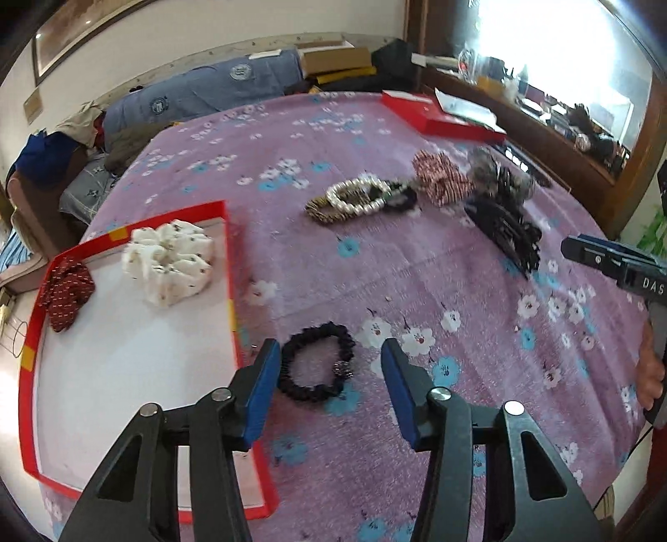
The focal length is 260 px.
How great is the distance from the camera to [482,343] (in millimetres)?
173

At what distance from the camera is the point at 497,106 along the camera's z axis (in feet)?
1.795

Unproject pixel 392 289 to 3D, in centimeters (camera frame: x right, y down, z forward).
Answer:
(4.9, 0.9, 20.4)

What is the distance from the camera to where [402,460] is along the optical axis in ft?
0.415

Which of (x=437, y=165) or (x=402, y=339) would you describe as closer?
(x=402, y=339)

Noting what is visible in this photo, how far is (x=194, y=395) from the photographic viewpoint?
14.3cm

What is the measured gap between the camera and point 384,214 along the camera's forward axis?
260 mm

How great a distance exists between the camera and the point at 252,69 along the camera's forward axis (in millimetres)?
1077

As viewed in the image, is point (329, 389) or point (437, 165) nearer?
point (329, 389)

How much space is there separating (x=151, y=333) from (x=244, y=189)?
200 millimetres

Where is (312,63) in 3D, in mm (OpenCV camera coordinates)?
(-97, -1056, 929)

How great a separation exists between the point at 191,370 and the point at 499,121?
3.139 ft

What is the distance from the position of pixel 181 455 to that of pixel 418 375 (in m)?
0.157

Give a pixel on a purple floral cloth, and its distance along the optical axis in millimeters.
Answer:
[417,292], 203 millimeters

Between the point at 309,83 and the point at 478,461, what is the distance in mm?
1489

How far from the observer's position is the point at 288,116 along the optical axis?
46.1 cm

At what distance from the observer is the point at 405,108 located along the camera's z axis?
1.467 feet

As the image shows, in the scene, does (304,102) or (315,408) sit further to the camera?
(304,102)
